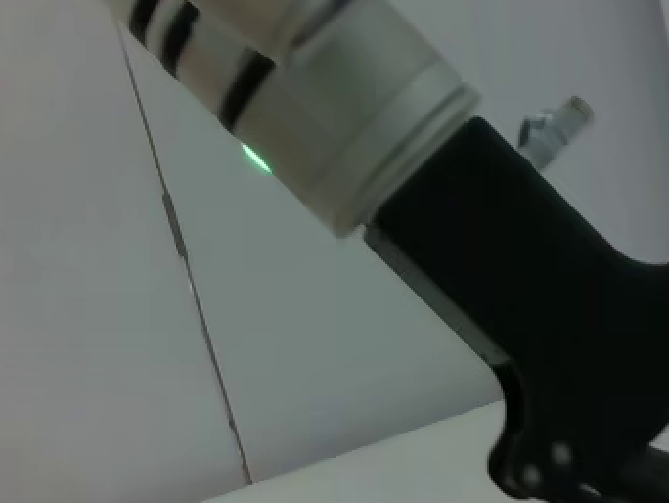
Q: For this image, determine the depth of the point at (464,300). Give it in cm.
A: About 32.2 cm.
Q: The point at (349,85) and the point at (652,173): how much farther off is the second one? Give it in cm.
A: About 51.0 cm.
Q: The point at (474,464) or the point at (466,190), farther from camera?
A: The point at (474,464).
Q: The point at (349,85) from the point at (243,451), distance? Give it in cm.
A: About 51.9 cm.
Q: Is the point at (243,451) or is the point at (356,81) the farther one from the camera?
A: The point at (243,451).
